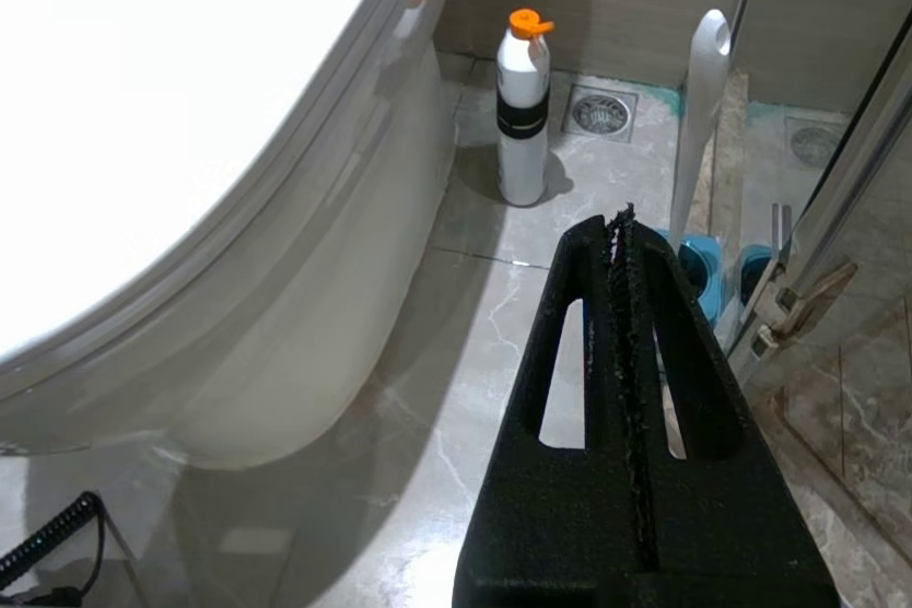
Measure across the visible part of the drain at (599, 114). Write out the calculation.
Real span ~ 8.1 cm
Opposite edges: (572, 114), (629, 114)
Span in pixels = 629 - 572 = 57 px
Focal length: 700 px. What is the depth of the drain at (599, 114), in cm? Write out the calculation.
Distance = focal length * real span / span in pixels = 700 * 8.1 / 57 = 99.5 cm
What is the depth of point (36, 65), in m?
0.404
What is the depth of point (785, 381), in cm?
72.0
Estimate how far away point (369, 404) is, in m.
0.759
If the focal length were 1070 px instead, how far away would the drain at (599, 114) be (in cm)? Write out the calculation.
Distance = focal length * real span / span in pixels = 1070 * 8.1 / 57 = 152.1 cm
